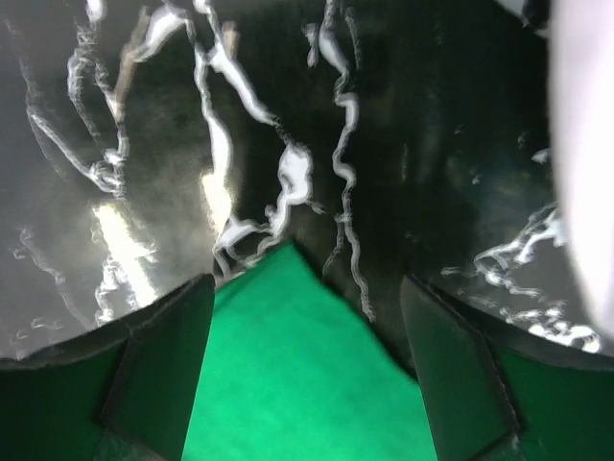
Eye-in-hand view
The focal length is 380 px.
Where is the green cloth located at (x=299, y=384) left-right relative to the gripper fingers, and how far in mm?
4 to the left
